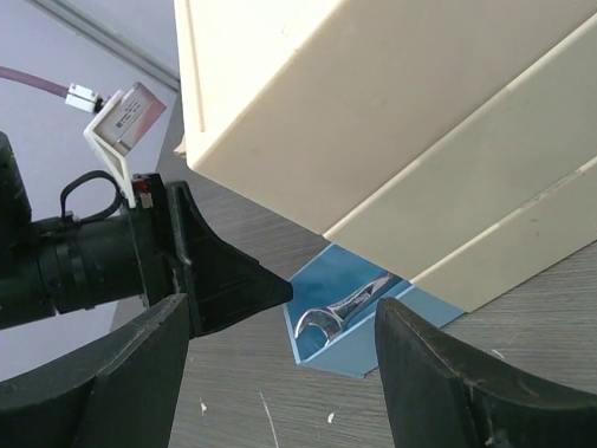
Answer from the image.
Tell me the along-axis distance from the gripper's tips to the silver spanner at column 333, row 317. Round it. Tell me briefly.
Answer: 11 centimeters from the fingertips.
